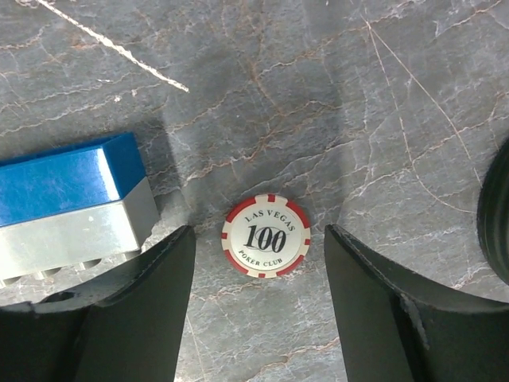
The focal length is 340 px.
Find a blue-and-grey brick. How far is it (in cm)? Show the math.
Position in the image: (39, 212)
Edge pixels: (29, 156), (54, 269)
Apparent size = √((54 - 29)² + (269 - 156)²) = 116 px
Actual size ≈ 4.0 cm
Depth = focal length · actual size / apparent size = 340 · 4.0 / 116 = 11.7 cm
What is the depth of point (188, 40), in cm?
13.0
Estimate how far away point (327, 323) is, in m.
0.174
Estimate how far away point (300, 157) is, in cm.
14.7
